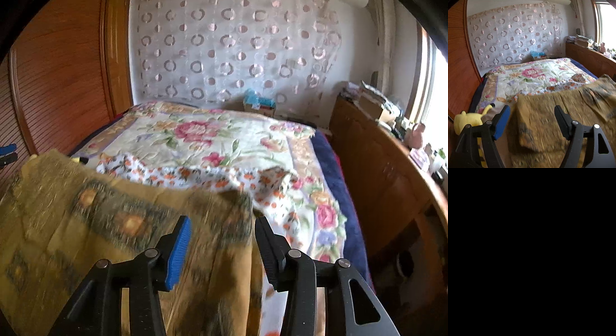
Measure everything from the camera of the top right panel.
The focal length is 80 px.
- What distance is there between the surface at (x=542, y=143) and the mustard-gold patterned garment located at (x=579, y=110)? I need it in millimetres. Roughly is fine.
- 152 mm
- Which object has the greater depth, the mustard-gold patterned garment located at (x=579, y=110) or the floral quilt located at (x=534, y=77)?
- It's the floral quilt.
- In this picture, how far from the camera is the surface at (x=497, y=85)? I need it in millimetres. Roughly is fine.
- I'd say 761 mm.
